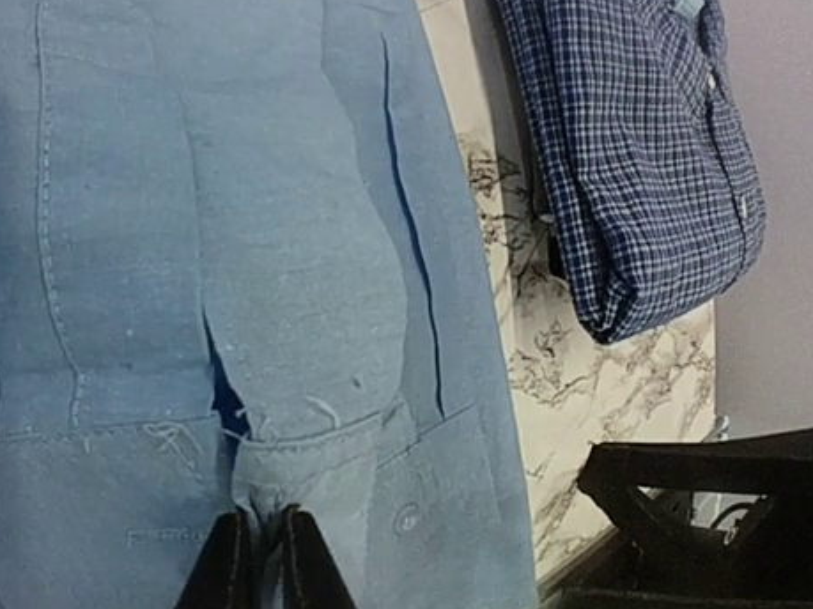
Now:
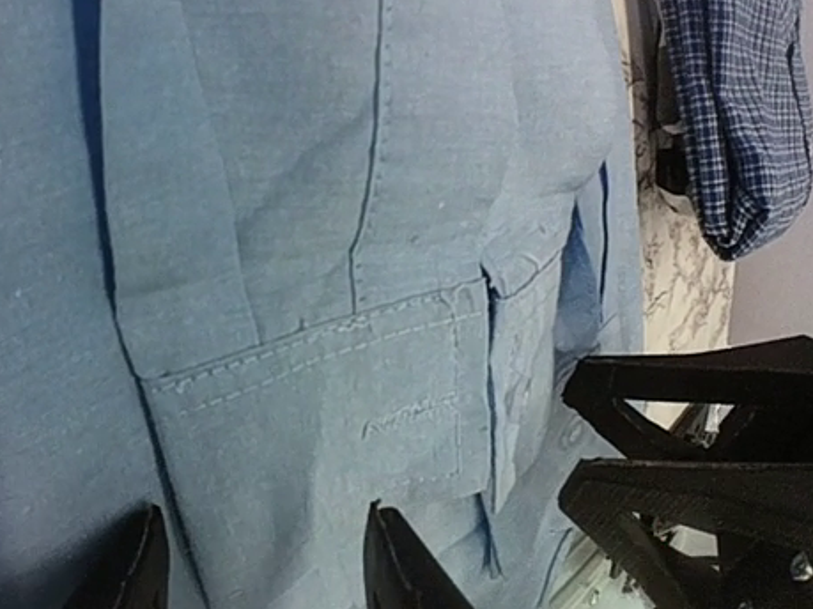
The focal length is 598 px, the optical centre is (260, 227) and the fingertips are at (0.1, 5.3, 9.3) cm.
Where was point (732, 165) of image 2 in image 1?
[603, 247]
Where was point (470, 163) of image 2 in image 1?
[146, 284]
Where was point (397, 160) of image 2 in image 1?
[67, 287]
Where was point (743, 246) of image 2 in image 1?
[618, 328]
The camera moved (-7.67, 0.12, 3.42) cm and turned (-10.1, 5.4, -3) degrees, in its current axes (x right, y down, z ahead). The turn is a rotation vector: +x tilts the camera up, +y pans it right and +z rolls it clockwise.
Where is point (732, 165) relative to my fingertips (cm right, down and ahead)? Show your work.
In image 1: (603, 247)
Lens distortion: too large to triangulate
Depth by eye ≈ 19.6 cm
Right of the camera ≈ 19.8 cm
Down from the camera ≈ -2.6 cm
Offset = (right, down, depth) - fingertips = (19.8, -2.6, 19.6) - (0.1, 5.3, 9.3) = (19.7, -7.9, 10.3) cm
Is that point where the fingertips would close? no
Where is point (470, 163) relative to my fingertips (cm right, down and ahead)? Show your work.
In image 1: (146, 284)
Lens distortion: small
Corrected for the turn = (146, 284) rotated by (10.1, -5.4, 3) degrees = (86, 171)
Shift in x = 86 - 470 = -384 px
Pixels from centre = 86 - 260 = -174 px
Depth = (focal length · move right - pixels from centre · move ahead) / shift = (598 · (-7.67) - (-174) · 3.42) / (-384) = (-4586.66 - (-595.08)) / (-384) = -3991.58 / (-384) = 10.4 cm
Right of the camera ≈ 3.8 cm
Down from the camera ≈ -1.2 cm
Offset = (right, down, depth) - fingertips = (3.8, -1.2, 10.4) - (0.1, 5.3, 9.3) = (3.7, -6.5, 1.1) cm
Is that point where the fingertips would close? no
